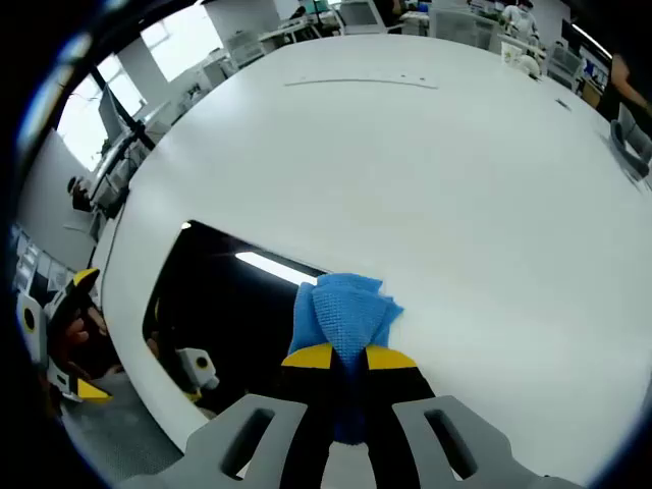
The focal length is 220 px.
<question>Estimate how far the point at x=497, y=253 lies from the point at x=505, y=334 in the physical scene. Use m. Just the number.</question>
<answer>0.062</answer>
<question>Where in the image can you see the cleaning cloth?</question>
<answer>x=344, y=310</answer>
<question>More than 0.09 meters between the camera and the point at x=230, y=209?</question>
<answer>yes</answer>
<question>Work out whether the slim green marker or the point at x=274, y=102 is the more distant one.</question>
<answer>no slim green marker in view</answer>
